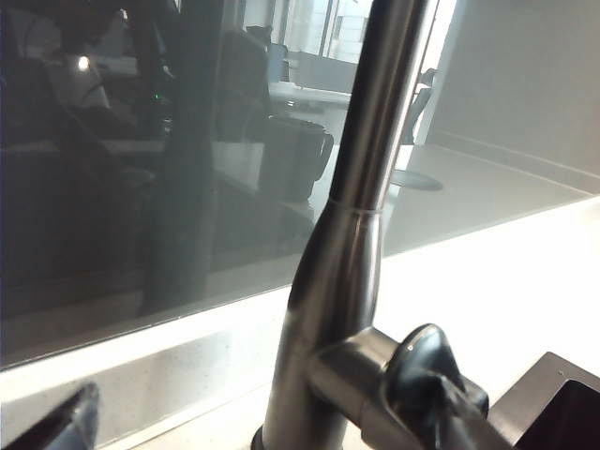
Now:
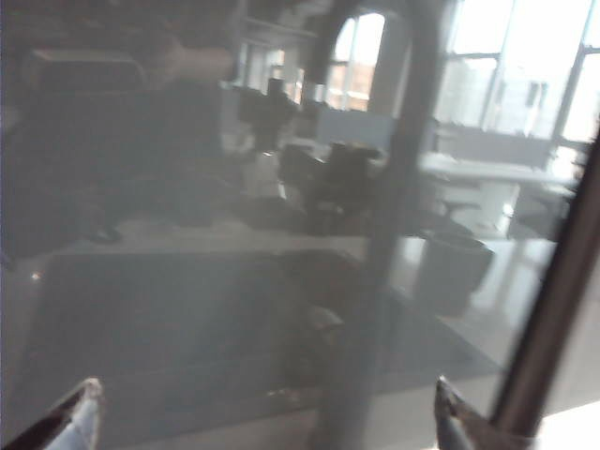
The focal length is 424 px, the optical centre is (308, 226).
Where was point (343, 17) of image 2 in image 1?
out of view
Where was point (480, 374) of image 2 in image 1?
hidden
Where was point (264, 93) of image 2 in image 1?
out of view
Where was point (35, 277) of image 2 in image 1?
out of view
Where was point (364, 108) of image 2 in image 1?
out of view
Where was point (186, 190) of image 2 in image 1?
out of view
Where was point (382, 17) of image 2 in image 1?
out of view
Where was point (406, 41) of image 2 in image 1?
out of view
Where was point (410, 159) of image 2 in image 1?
out of view
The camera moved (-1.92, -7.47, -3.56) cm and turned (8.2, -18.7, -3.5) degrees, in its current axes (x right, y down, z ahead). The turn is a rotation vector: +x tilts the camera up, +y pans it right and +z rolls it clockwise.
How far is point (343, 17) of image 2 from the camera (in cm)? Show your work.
Same point in image 1: out of view, so can't triangulate
Depth ≈ 20.2 cm
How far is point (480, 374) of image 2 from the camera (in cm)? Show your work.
Same point in image 1: hidden, so can't triangulate
Depth ≈ 31.2 cm
